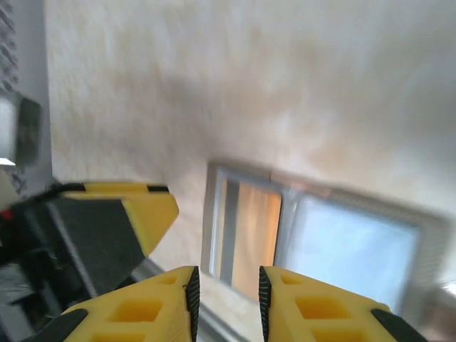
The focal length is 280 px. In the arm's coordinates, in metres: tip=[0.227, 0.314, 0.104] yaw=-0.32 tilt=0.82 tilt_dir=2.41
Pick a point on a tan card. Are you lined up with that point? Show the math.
Tan card: pixel (256, 228)
Spot straight below the gripper: (346, 216)
Gap right in the image ≈ -0.064 m
Gap up in the image ≈ -0.022 m
Image right, in the arm's axes = (cos(yaw), sin(yaw)) = (cos(-0.32), sin(-0.32)) = (0.949, -0.315)
Image up, in the arm's axes = (-sin(yaw), cos(yaw)) = (0.315, 0.949)
Move = gap right * image right + gap up * image up = -0.064 * (0.949, -0.315) + (-0.022) * (0.315, 0.949) = (-0.068, -0.001) m
New position = tip + move = (0.227, 0.314) + (-0.068, -0.001) = (0.159, 0.313) m
Distance to move = sqrt((-0.068)^2 + (-0.001)^2) = 0.068 m
Lined up (within 0.02 m)? 0.068 >= 0.02, so no
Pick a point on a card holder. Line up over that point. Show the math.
Card holder: pixel (356, 249)
Spot straight below the gripper: (346, 216)
Gap right in the image ≈ 0.006 m
Gap up in the image ≈ -0.019 m
Image right, in the arm's axes = (cos(yaw), sin(yaw)) = (cos(-0.32), sin(-0.32)) = (0.949, -0.315)
Image up, in the arm's axes = (-sin(yaw), cos(yaw)) = (0.315, 0.949)
Move = gap right * image right + gap up * image up = 0.006 * (0.949, -0.315) + (-0.019) * (0.315, 0.949) = (0.000, -0.020) m
New position = tip + move = (0.227, 0.314) + (0.000, -0.020) = (0.227, 0.294) m
Distance to move = sqrt(0.000^2 + (-0.020)^2) = 0.02000 m
Already lined up (within 0.02 m)? 0.02000 >= 0.02, so no
